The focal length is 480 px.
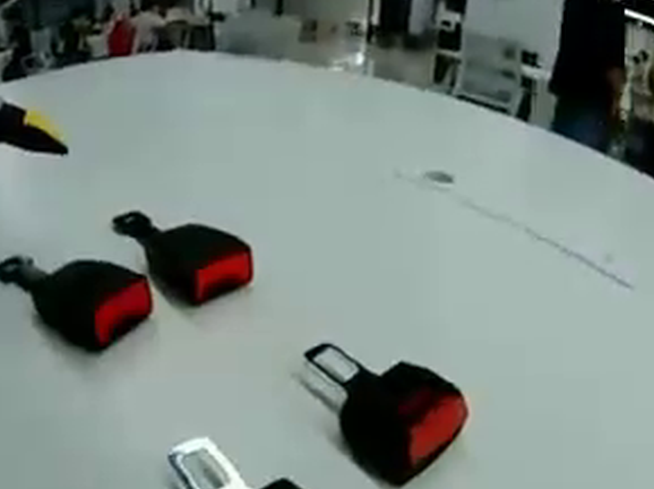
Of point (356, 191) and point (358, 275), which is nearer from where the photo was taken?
point (358, 275)

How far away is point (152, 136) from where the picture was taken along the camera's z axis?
25.89 inches

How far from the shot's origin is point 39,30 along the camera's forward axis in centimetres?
490.8

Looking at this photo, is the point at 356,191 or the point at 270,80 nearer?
the point at 356,191

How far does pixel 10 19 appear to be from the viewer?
4749 millimetres

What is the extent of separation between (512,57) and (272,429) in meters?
3.828

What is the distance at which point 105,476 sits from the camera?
7.26 inches

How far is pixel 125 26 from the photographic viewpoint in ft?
14.532

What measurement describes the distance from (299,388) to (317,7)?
590.4cm

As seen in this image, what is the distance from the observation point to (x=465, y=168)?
25.49 inches

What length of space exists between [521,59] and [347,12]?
2.666 metres

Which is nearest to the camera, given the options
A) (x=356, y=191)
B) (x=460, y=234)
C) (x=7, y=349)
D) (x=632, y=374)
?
(x=7, y=349)

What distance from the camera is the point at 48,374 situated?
0.771 feet

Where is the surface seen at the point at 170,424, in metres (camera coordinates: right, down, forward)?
(-0.077, 0.089, 0.218)

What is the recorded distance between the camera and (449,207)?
0.509m

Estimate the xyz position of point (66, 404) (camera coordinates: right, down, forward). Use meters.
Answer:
(-0.138, 0.082, 0.219)

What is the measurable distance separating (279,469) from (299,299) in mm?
138

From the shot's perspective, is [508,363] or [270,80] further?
[270,80]

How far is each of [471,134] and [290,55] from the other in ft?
3.384

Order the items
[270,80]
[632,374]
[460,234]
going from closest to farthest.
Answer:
1. [632,374]
2. [460,234]
3. [270,80]

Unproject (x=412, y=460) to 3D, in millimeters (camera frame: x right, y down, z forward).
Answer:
(40, 92, 192)

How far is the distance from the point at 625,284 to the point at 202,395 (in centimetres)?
41.6

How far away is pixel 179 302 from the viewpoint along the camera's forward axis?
12.16 inches
